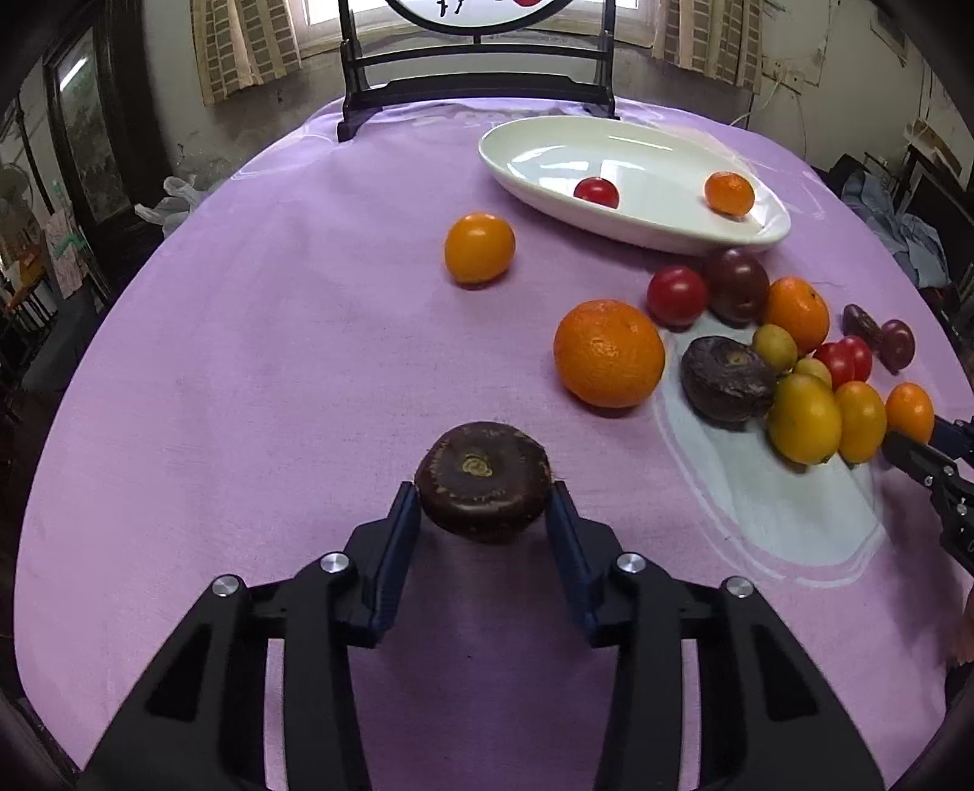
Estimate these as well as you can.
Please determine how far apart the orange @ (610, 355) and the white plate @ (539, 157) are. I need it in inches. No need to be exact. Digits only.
10
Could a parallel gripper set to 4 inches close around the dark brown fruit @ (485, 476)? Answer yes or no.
Yes
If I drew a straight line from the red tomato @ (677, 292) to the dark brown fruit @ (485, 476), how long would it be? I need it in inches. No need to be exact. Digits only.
5
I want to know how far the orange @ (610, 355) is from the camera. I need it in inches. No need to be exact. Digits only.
5
